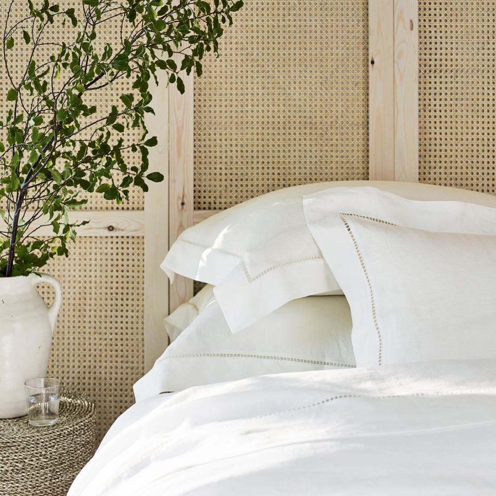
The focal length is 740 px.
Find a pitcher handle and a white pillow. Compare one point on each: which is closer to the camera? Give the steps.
Pitcher handle: at (56, 299), depth ≈ 147.6 cm
White pillow: at (254, 346), depth ≈ 130.6 cm
Comparison: 130.6 < 147.6
Closer: white pillow
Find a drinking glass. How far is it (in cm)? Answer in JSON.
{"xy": [43, 400], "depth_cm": 137.1}
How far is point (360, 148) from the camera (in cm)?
168.5
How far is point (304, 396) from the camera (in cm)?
104.2
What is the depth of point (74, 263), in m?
1.682
